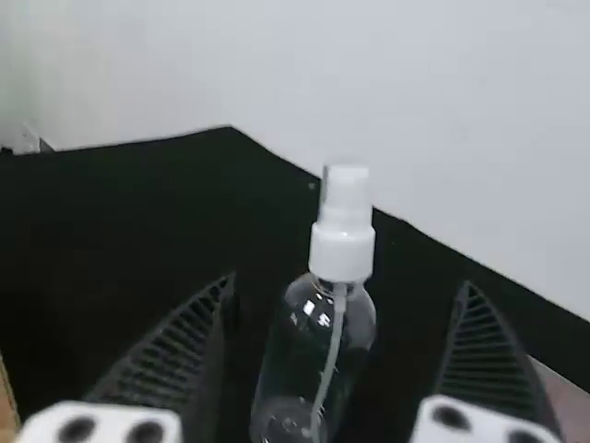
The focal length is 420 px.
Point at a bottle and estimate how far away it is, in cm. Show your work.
Location: (324, 323)
Edge pixels: (284, 296), (375, 327)
Span in the image = √((375 - 284)² + (327 - 296)²) = 96 px
Real span ≈ 3.8 cm
Depth = focal length · real span / span in the image = 420 · 3.8 / 96 = 16.6 cm
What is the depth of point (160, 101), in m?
0.659
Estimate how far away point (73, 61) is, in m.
0.792
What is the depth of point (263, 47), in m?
0.502
